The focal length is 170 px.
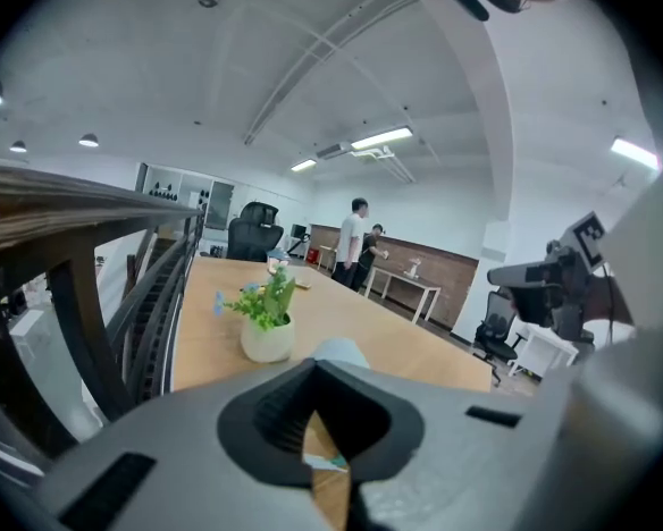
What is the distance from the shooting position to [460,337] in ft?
8.487

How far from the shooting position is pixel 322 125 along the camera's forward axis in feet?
10.092

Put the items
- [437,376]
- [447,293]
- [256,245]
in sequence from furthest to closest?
1. [447,293]
2. [256,245]
3. [437,376]

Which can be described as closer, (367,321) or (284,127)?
(367,321)

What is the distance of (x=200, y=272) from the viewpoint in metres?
0.599

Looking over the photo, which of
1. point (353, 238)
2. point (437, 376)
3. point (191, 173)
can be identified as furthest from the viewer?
point (191, 173)

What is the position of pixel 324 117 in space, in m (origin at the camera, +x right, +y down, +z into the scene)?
(-0.092, -2.935, 2.810)

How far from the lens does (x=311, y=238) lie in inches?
239.98

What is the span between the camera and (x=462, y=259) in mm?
2839

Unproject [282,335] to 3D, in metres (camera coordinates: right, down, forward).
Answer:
(-0.091, 0.130, 0.293)

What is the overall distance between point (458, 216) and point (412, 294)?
5.934 feet

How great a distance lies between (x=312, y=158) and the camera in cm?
386.3

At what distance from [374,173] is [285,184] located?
2836 millimetres

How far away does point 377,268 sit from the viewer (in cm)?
330.0

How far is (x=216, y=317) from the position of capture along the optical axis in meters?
0.362

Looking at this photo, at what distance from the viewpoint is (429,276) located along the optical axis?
329.3 centimetres

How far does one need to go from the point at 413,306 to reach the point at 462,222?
1.925 metres

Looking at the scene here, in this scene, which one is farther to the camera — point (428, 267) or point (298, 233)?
point (298, 233)

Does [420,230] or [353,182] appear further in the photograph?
[353,182]

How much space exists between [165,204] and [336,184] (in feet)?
18.482

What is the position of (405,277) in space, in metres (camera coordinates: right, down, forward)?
(1.332, 0.204, 2.955)

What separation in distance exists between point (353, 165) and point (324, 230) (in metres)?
2.238

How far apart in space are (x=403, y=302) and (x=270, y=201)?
4830mm
